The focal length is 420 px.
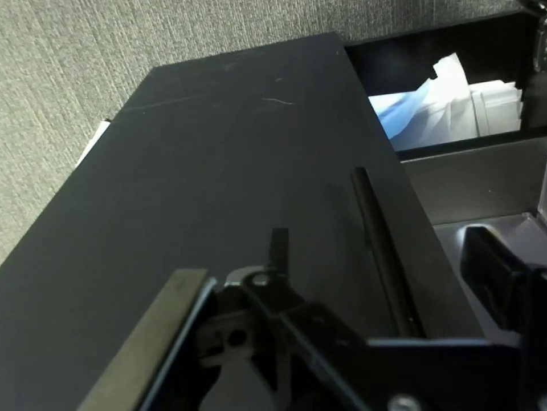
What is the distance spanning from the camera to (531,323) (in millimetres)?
88

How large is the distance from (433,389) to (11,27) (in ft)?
2.971

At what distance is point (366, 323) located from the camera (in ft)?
0.602

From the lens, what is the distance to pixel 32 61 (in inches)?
31.40

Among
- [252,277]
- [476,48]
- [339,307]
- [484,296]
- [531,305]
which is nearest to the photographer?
[531,305]

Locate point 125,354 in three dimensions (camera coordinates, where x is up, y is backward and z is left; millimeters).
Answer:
(-32, -92, 31)

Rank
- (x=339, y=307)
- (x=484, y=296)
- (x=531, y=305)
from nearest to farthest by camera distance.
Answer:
(x=531, y=305), (x=484, y=296), (x=339, y=307)

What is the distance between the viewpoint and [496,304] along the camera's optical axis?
0.438ft

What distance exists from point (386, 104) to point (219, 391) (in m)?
0.548

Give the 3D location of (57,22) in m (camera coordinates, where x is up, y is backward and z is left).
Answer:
(0.314, -0.756, 0.370)

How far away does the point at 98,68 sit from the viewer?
80.0cm

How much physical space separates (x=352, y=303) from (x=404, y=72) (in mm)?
552

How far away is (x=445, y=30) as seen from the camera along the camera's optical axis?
0.612 m

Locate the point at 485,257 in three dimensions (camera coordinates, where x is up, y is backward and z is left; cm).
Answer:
(-1.8, -14.1, -7.4)

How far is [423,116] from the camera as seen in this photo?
58.5 centimetres

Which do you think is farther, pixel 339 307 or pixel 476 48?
pixel 476 48

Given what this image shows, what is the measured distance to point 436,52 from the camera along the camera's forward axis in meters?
0.631

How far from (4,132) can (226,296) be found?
936 mm

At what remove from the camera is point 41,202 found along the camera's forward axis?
980 millimetres

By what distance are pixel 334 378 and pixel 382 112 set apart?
578 millimetres

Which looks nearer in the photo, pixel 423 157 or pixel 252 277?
pixel 252 277

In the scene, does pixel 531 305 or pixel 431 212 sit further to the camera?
pixel 431 212

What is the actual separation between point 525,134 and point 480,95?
1.117 ft
